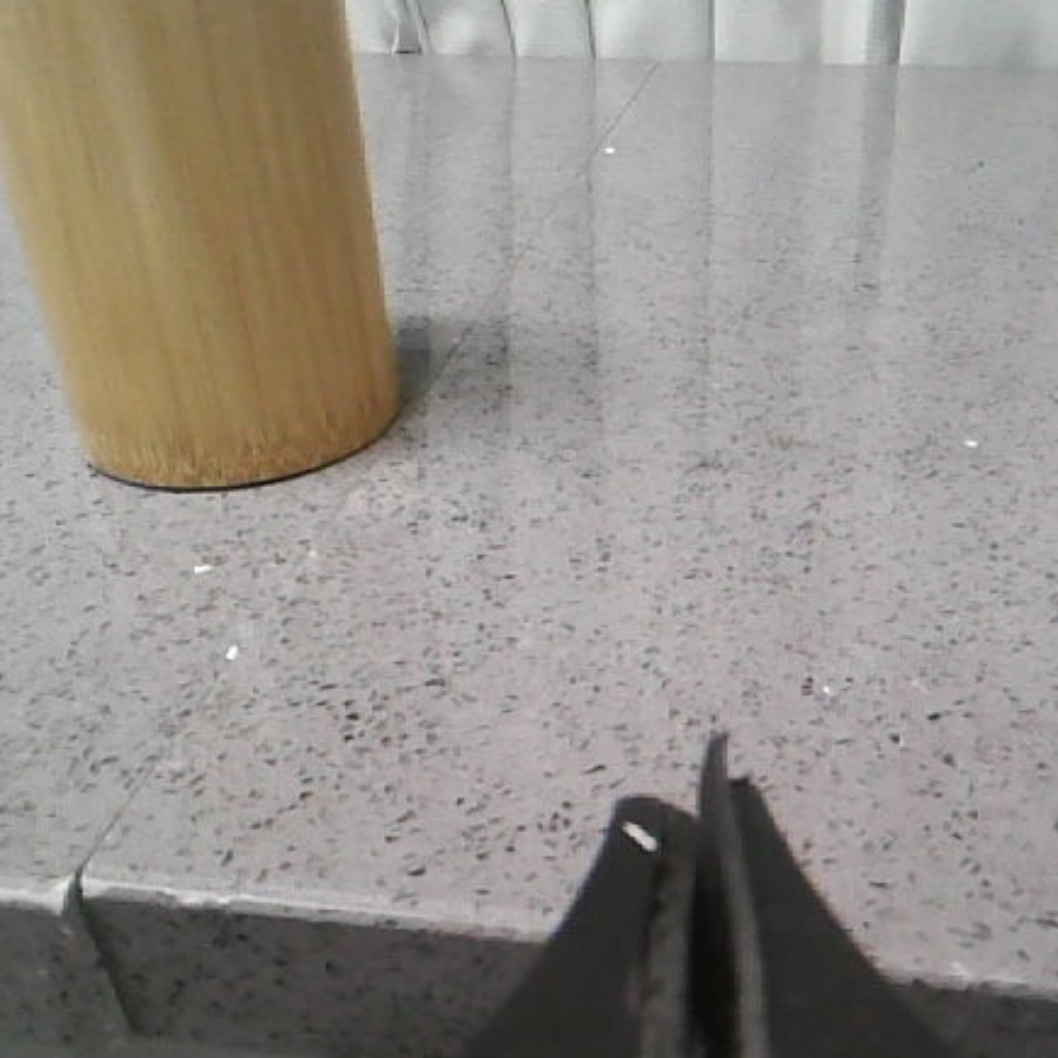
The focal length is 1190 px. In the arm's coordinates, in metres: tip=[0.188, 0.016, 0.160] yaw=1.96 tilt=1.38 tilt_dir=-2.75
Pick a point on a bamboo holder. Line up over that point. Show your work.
Bamboo holder: at (178, 232)
Spot straight below the gripper: below the picture
Error right in the picture ≈ -0.106 m
Error up in the picture ≈ 0.171 m
Picture right, in the arm's axes = (cos(yaw), sin(yaw)) = (cos(1.96), sin(1.96)) = (-0.379, 0.925)
Picture up, in the arm's axes = (-sin(yaw), cos(yaw)) = (-0.925, -0.379)
Move = error right · picture right + error up · picture up = -0.106 · (-0.379, 0.925) + 0.171 · (-0.925, -0.379) = (-0.118, -0.163) m
Target = tip + move = (0.188, 0.016) + (-0.118, -0.163) = (0.070, -0.147) m
Length of the move = √((-0.118)² + (-0.163)²) = 0.201 m
Lined up already (within 0.02 m)? 0.201 ≥ 0.02, so no
